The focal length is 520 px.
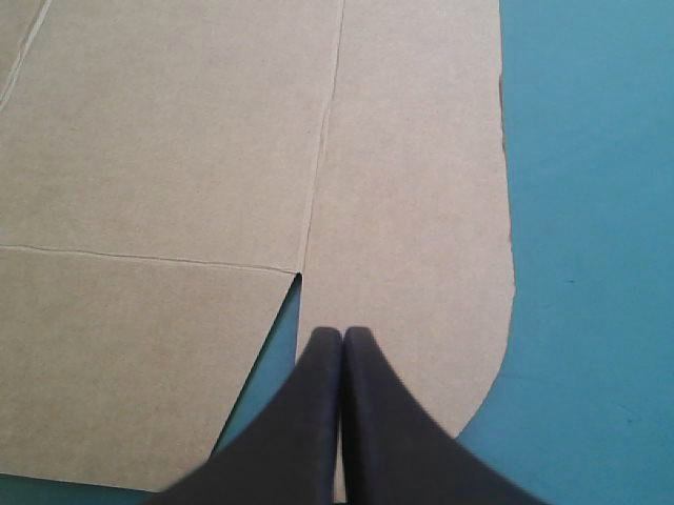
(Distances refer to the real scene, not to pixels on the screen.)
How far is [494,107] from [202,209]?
0.540 ft

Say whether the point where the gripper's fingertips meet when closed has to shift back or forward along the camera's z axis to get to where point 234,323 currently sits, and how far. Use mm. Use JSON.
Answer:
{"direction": "forward", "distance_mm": 110}

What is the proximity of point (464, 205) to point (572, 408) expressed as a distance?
3.98 inches

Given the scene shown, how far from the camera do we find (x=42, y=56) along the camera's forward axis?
30.0 centimetres

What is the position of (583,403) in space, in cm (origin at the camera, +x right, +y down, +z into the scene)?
(10.4, 7.4, 22.0)

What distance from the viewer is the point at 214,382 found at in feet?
0.728

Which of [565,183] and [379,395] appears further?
[565,183]

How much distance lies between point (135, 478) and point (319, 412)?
0.530 ft

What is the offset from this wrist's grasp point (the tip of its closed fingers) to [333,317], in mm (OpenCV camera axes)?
(-3, 8, 113)

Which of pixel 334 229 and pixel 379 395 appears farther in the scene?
pixel 334 229

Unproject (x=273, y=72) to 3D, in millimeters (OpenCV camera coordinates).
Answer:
(-35, -88, 294)

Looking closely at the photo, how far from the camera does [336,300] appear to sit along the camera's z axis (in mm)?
239

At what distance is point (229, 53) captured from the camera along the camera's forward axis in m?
0.300

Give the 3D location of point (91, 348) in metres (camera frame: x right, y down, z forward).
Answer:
(-0.106, 0.053, 0.228)

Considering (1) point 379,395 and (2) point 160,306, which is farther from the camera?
(2) point 160,306

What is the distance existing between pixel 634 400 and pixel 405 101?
17.9cm

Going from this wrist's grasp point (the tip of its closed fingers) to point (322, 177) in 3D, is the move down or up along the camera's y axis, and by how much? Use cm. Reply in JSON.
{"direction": "up", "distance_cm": 5.8}

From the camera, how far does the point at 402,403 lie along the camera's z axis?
0.086 metres

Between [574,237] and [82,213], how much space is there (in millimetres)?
239

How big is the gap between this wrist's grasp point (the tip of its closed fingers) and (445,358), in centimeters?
11.8

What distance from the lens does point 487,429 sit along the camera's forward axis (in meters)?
0.216

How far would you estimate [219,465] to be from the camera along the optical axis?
6.7cm

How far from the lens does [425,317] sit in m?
0.235

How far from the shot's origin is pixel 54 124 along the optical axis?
0.919 ft

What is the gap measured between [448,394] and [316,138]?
143 mm
